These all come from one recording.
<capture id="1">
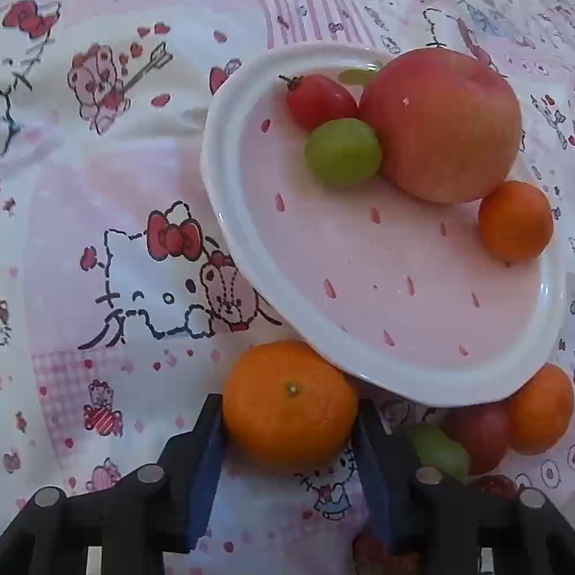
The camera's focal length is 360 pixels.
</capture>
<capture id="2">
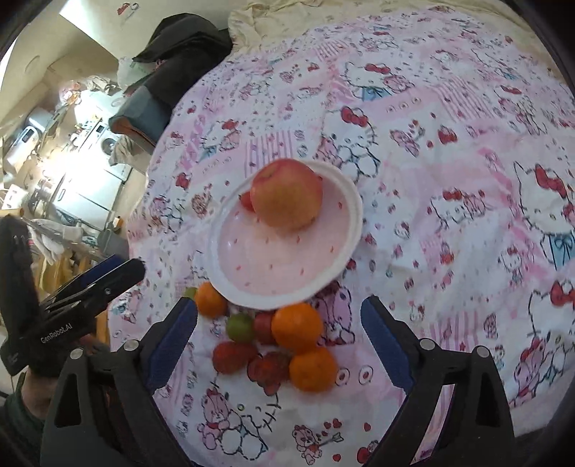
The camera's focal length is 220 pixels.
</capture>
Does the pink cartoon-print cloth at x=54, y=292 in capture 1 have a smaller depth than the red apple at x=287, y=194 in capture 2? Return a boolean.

true

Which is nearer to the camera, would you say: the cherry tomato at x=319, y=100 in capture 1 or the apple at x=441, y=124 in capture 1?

apple

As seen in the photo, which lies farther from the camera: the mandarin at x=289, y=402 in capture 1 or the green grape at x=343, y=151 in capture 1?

green grape

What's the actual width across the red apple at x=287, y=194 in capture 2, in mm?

83

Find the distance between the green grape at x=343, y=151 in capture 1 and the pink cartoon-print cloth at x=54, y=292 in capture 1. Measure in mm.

124

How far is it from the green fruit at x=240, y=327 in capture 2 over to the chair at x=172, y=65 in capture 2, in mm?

1002

